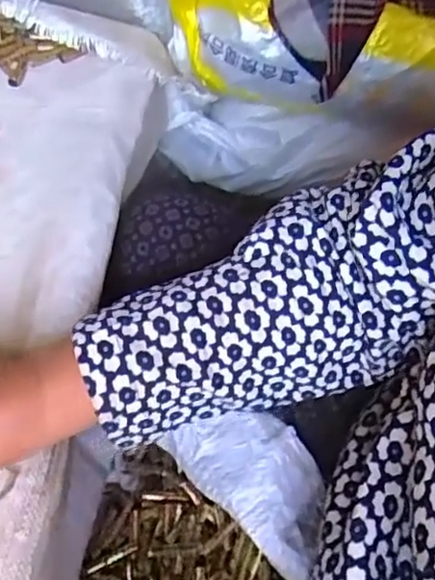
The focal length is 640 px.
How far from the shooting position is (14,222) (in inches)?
18.54

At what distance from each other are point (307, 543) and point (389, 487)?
0.482ft

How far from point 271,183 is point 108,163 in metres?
0.260

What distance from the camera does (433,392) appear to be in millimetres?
315

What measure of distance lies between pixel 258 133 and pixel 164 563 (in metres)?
0.421

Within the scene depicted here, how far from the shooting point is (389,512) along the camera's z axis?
13.66 inches

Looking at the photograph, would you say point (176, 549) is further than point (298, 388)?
Yes

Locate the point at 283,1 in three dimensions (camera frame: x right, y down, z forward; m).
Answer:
(0.058, -0.253, 0.536)

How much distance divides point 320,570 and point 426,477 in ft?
0.284

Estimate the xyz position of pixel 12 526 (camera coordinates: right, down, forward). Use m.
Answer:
(-0.109, 0.125, 0.356)

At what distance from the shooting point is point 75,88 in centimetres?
53.9

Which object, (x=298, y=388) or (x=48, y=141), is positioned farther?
(x=48, y=141)

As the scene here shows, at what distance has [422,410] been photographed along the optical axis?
1.048 ft

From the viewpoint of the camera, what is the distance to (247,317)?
1.195 feet

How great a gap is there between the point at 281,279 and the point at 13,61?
14.13 inches

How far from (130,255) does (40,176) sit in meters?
0.092

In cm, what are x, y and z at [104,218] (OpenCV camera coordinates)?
(-8.3, -5.3, 46.6)

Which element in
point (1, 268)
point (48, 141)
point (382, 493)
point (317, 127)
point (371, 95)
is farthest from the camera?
point (317, 127)

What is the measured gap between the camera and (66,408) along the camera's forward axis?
1.152ft

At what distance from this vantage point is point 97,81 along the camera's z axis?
54.1 centimetres

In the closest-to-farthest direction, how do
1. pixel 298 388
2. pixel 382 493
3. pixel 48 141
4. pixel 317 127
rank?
1. pixel 382 493
2. pixel 298 388
3. pixel 48 141
4. pixel 317 127

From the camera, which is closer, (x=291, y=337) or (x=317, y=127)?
(x=291, y=337)

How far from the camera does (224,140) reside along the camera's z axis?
69.3cm
